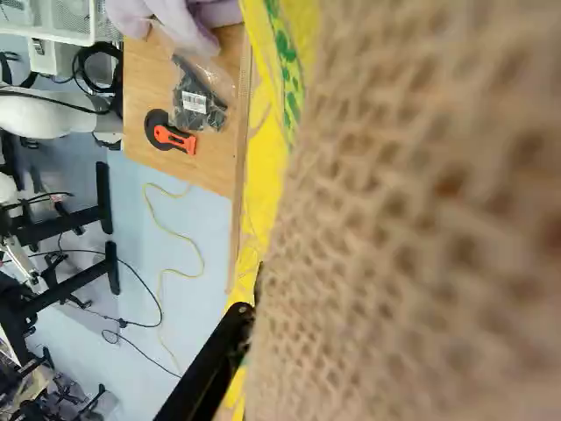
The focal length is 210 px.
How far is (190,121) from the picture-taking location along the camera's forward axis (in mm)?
451

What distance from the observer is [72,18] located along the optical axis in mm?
496

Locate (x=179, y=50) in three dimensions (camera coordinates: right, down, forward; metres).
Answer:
(-0.218, -0.335, 0.411)

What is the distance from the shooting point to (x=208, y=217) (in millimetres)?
1358

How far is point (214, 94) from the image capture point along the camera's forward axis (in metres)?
0.425

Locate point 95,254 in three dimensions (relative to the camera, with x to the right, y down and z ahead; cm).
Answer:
(-158.2, 29.4, 168.9)

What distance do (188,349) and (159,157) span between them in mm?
1924

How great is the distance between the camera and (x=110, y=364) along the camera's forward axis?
228.4 cm

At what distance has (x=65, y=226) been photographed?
1.273m

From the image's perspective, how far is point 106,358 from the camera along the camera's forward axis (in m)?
2.260

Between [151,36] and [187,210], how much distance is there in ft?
3.531

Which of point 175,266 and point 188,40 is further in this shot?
point 175,266

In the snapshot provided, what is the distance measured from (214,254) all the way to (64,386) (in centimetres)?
369.5

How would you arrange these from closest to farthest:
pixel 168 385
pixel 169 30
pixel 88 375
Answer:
pixel 169 30
pixel 168 385
pixel 88 375

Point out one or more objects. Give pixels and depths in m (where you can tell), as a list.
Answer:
- pouch [207, 83]: 0.419 m
- bag [413, 219]

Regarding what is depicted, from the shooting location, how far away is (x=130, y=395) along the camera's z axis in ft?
7.877

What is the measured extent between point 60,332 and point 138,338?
132.3 cm

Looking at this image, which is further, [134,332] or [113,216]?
[134,332]
